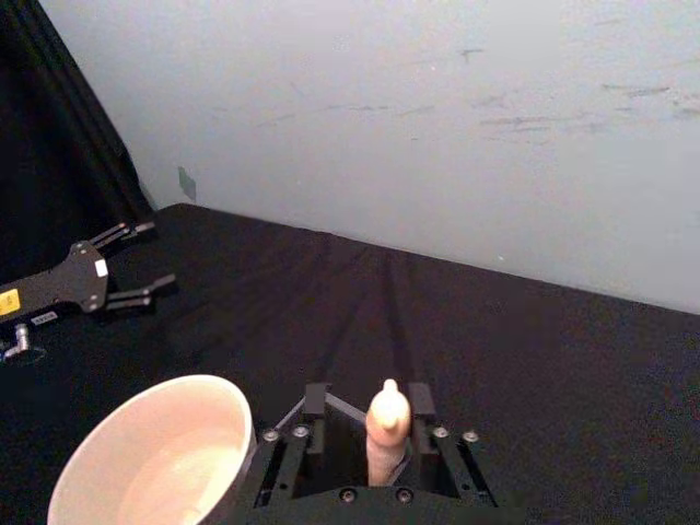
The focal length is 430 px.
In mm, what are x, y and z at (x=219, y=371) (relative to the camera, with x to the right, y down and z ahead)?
(-130, 109, 432)

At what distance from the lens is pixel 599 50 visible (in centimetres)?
29.8

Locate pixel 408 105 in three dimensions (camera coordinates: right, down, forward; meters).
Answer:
(0.059, -0.155, 0.421)

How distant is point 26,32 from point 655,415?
3.517ft

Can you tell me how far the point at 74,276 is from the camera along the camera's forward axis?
37.7cm

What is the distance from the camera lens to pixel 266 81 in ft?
1.736

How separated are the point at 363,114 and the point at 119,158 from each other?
2.258ft

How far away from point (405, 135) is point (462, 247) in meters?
0.139

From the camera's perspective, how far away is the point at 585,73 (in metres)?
0.311

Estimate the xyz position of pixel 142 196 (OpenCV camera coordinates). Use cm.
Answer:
(-47.4, -15.4, 98.9)

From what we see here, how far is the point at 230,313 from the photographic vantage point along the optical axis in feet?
1.678

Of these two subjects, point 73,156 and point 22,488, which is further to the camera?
point 73,156

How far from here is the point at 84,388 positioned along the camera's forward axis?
0.461m

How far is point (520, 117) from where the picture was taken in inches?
14.14

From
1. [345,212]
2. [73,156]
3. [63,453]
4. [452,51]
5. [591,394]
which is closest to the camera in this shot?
[591,394]

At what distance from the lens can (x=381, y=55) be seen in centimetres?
40.8

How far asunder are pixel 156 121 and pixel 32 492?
604 millimetres

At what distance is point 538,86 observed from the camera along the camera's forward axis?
33.6 centimetres

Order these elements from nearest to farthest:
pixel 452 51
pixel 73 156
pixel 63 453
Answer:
pixel 452 51
pixel 63 453
pixel 73 156

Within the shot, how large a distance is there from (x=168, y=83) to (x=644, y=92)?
63.6cm

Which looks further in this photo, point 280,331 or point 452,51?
point 280,331

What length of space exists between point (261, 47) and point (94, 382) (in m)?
0.423
